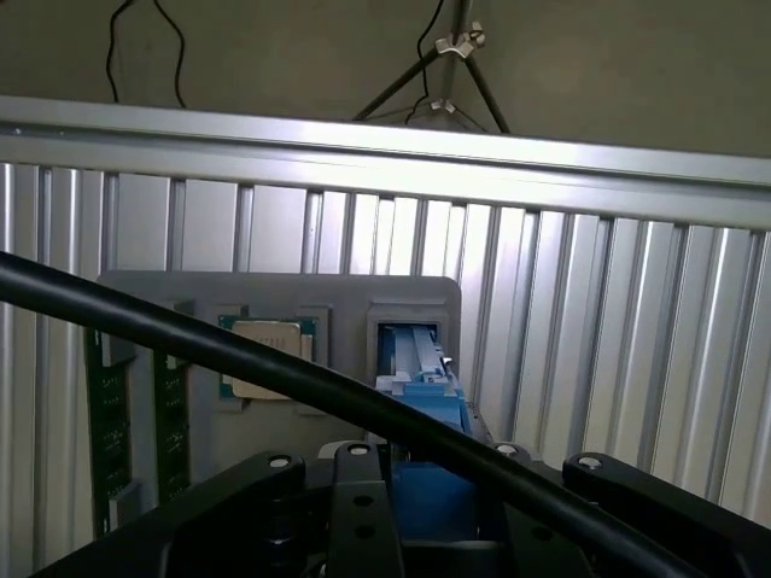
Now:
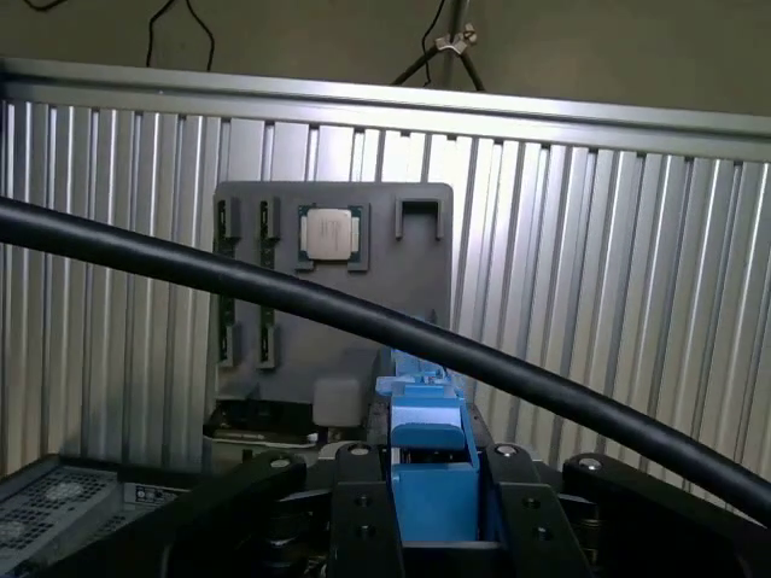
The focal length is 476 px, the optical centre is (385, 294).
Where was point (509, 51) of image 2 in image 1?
[518, 55]
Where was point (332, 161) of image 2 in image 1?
[274, 239]
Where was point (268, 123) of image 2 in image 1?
[176, 180]
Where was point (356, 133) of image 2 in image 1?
[311, 196]
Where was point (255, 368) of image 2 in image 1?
hidden
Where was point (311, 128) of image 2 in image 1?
[243, 188]
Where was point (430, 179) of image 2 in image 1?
[423, 271]
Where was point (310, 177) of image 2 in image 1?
[241, 264]
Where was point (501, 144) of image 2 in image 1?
[535, 215]
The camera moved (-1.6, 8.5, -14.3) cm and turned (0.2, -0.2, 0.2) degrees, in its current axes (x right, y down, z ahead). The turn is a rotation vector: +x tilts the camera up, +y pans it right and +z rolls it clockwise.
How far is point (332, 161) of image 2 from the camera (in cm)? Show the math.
Match in image 1: (274, 239)
Lens distortion: small
Corrected for the turn = (274, 239) rotated by (-0.2, 0.2, -0.2) degrees = (276, 241)
Parallax in y = 241 − 161 = 80 px
Pixels from centre = 241 − 294 = -53 px
Depth = (focal length × move down − pixels from centre × move ahead) / parallax = (476 × 8.5 − (-53) × (-14.3)) / 80 = (4046 − 757.9) / 80 = 3288.1 / 80 = 41.1 cm
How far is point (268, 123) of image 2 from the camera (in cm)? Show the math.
Match in image 1: (176, 180)
Lens distortion: small
Corrected for the turn = (176, 180) rotated by (-0.2, 0.2, -0.2) degrees = (178, 183)
Parallax in x = 178 − 268 = -90 px
Pixels from centre = 178 − 385 = -207 px
Depth = (focal length × move right − pixels from centre × move ahead) / parallax = (476 × (-1.6) − (-207) × (-14.3)) / (-90) = (-761.6 − 2960.1) / (-90) = -3721.7 / (-90) = 41.4 cm
